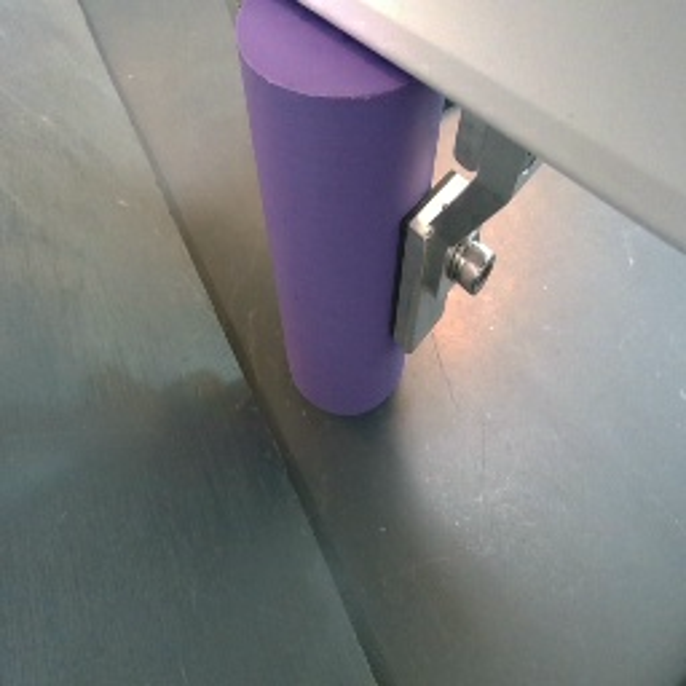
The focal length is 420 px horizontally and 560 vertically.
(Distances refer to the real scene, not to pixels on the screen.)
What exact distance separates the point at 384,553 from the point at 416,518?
0.57 inches

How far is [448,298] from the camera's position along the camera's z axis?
186mm

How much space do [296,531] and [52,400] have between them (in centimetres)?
7.2

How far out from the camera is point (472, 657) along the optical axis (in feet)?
0.41

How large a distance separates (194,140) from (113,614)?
0.685 feet

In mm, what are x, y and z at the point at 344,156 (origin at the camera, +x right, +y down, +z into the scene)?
(2, -31, 93)

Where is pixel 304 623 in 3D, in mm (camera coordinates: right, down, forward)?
(-8, 57, 112)

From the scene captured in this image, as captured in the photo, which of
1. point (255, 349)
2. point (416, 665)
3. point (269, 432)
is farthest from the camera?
point (255, 349)

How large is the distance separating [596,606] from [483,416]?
0.06m

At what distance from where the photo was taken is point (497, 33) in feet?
0.22

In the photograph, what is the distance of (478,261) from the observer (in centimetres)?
11.4

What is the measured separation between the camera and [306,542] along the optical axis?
5.06 inches

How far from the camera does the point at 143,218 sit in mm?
180

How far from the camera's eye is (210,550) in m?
0.11

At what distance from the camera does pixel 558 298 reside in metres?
0.18

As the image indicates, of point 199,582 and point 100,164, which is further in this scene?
point 100,164

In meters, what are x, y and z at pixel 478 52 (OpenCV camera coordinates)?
(0.024, -0.037, 0.069)

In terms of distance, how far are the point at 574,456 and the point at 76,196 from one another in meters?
0.20

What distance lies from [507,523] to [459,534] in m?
0.02

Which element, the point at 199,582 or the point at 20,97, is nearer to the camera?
the point at 199,582

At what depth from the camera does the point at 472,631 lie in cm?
12.9

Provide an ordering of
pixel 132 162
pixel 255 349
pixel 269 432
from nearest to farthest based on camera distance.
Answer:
pixel 269 432
pixel 255 349
pixel 132 162

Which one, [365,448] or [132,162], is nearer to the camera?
[365,448]
